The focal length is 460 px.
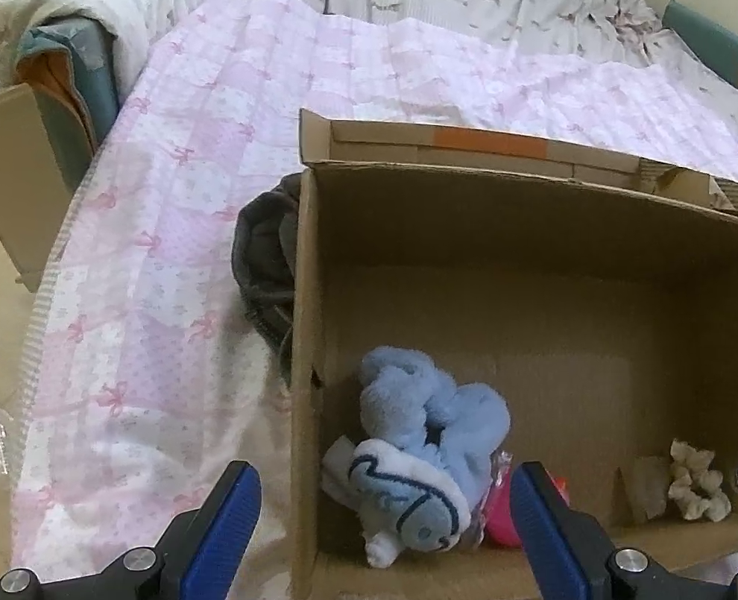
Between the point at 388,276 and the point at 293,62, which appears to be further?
the point at 293,62

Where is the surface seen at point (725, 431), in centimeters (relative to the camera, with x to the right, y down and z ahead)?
(24.4, 8.3, 23.5)

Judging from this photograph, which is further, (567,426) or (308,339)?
(567,426)

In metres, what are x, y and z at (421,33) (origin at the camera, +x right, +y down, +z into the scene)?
(0.089, -0.484, 0.725)

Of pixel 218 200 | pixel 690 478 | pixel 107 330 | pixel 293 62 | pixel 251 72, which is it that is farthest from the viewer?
pixel 293 62

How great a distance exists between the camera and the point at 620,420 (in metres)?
0.262

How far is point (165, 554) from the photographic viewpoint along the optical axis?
0.240 feet

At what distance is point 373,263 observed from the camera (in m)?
0.289

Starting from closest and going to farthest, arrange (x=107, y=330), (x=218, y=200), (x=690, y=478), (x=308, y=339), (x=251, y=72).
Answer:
1. (x=308, y=339)
2. (x=690, y=478)
3. (x=107, y=330)
4. (x=218, y=200)
5. (x=251, y=72)

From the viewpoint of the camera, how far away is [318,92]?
0.588 metres

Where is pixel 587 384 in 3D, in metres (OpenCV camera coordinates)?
(0.142, 0.053, 0.270)

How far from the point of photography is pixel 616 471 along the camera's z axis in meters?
0.250

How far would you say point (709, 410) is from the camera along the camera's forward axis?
0.835 feet

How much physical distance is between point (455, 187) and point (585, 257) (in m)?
0.117

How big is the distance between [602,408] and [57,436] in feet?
1.231

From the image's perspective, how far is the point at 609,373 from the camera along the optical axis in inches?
10.77

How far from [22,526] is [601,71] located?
110.6 centimetres

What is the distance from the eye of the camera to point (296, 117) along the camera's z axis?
1.743 ft

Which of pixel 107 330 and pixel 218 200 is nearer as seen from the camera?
pixel 107 330

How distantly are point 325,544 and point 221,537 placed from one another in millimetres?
162

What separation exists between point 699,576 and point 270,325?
336 mm

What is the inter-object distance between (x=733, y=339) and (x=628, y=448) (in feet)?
0.349

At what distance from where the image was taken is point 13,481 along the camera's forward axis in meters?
0.251
